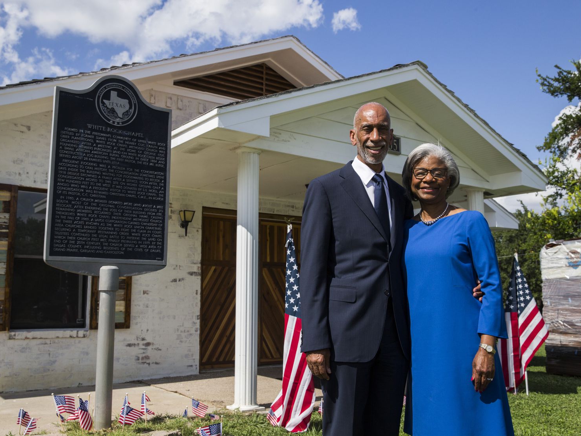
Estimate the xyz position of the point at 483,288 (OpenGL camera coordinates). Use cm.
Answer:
(93, -34, -254)

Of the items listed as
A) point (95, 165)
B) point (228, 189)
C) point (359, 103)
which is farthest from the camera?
point (228, 189)

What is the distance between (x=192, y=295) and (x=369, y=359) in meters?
6.55

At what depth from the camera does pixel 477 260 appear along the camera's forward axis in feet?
8.42

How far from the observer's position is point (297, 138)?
680cm

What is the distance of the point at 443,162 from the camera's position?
2.81 meters

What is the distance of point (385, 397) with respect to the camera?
259cm

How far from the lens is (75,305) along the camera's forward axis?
25.1 ft

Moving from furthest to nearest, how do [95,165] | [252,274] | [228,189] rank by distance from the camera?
[228,189], [252,274], [95,165]

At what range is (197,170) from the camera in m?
7.72

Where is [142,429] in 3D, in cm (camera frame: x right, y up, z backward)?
(-139, -199, -488)

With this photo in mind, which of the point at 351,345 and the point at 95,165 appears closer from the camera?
the point at 351,345

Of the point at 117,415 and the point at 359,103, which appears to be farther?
the point at 359,103

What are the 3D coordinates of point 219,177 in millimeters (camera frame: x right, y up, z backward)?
(-1125, 643, -8194)

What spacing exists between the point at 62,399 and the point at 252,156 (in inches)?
131

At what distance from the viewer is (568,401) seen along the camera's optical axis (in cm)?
693

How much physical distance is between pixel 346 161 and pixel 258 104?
1.66 m

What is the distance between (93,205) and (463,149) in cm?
627

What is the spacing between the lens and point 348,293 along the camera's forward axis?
2.60m

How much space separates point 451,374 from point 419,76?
5971 mm

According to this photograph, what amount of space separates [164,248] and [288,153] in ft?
7.35

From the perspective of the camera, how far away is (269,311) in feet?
32.7

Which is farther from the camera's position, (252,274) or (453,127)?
(453,127)
